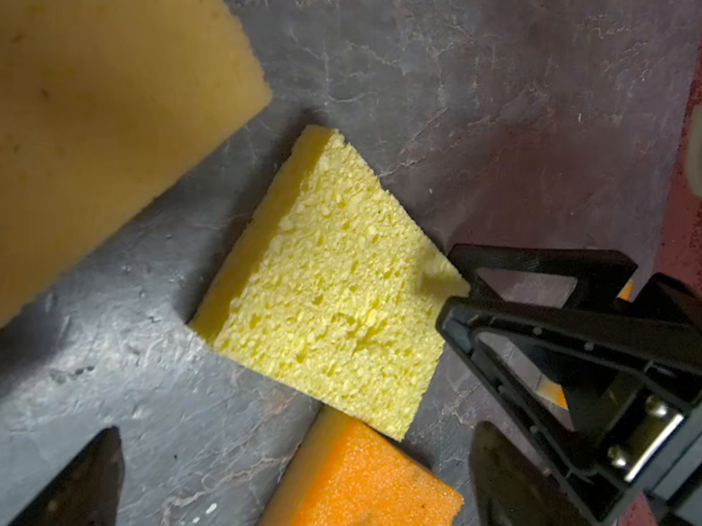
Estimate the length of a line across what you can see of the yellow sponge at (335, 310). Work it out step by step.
True span: about 7.3 cm
Edge pixels: (293, 386), (396, 201)
Span in the image = sqrt((396 - 293)^2 + (386 - 201)^2) = 212 px
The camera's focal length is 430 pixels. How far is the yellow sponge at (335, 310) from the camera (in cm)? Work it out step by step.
Depth = focal length * true span / span in the image = 430 * 7.3 / 212 = 14.8 cm
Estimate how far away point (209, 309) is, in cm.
13.3
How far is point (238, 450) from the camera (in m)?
0.16
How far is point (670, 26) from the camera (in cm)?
38.1
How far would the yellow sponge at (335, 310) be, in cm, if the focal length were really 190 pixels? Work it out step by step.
Depth = focal length * true span / span in the image = 190 * 7.3 / 212 = 6.5 cm
